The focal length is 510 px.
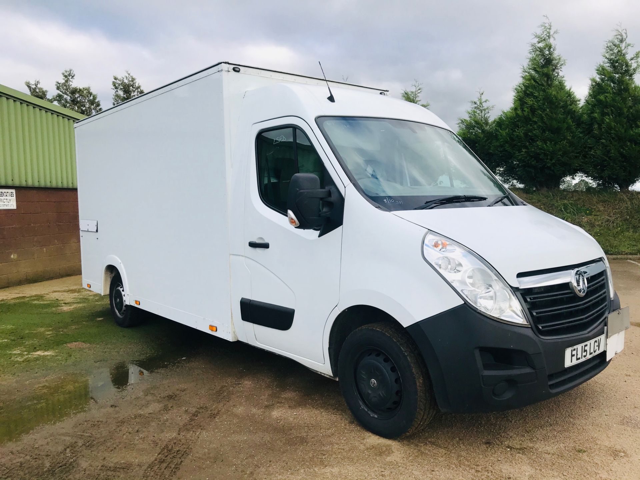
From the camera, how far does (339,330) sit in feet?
11.6

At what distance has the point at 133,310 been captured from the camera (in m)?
6.48

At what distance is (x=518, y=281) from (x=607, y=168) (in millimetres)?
12821

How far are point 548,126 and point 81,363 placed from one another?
1300 centimetres

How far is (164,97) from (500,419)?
4.13 metres

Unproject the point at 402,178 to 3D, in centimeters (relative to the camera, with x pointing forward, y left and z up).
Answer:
(361, -59, 44)

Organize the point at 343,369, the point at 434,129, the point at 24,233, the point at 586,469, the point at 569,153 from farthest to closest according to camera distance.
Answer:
1. the point at 569,153
2. the point at 24,233
3. the point at 434,129
4. the point at 343,369
5. the point at 586,469

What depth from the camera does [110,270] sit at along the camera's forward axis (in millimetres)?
6520

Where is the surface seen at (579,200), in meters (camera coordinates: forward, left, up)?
(14.40, -7.37, 1.11)

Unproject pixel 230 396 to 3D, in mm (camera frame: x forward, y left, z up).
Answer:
(4289, 756, -1319)

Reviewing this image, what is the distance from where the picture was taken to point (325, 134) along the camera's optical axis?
361cm

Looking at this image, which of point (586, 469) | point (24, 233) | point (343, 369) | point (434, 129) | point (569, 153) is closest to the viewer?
point (586, 469)

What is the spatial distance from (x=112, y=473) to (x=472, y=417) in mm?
2439

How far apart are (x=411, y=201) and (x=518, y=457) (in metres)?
1.72

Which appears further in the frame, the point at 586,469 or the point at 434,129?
the point at 434,129

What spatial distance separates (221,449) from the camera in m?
3.37

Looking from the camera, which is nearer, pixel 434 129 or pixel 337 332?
pixel 337 332

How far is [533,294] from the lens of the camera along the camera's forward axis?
9.45 feet

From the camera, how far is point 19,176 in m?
10.3

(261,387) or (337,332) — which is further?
(261,387)

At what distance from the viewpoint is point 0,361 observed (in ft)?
17.9

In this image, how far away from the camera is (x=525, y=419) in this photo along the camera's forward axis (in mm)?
3588

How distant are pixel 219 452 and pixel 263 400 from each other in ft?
2.79
